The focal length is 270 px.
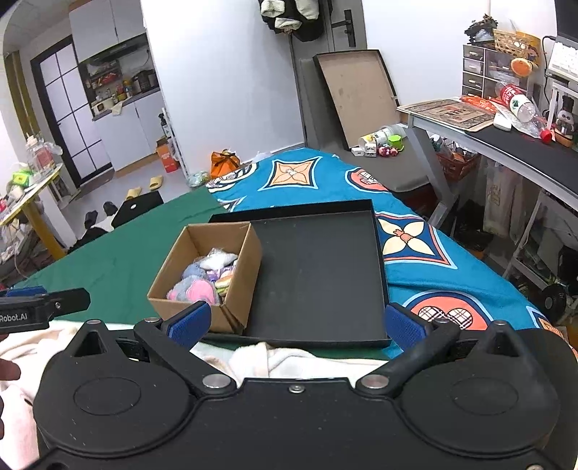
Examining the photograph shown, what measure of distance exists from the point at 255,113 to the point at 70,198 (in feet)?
8.40

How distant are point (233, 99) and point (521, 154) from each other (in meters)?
1.67

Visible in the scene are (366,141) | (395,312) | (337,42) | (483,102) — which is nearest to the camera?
(395,312)

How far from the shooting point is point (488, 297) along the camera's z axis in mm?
384

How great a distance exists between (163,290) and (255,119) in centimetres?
158.4

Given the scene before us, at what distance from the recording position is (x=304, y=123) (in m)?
1.91

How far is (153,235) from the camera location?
0.72 metres

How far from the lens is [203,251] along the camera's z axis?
1.861 ft

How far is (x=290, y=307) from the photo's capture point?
466mm

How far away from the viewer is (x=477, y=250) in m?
0.78

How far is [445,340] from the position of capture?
72 millimetres

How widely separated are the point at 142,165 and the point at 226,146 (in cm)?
141.9

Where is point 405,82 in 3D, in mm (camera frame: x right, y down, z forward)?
(462, -661, 934)

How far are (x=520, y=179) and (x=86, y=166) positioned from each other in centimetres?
388.8

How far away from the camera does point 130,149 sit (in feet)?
7.79

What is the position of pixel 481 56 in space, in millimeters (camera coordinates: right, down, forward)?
(511, -504, 482)

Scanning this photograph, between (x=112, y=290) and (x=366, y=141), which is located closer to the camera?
(x=112, y=290)

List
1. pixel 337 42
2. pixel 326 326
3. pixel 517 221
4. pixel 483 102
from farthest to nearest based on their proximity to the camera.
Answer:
pixel 337 42 > pixel 517 221 > pixel 483 102 > pixel 326 326

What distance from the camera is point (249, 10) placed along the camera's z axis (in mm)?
1240

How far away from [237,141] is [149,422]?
188.5cm

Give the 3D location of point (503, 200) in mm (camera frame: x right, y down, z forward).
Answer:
(608, -114, 615)

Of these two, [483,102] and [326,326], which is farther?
[483,102]

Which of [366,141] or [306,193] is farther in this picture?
[366,141]
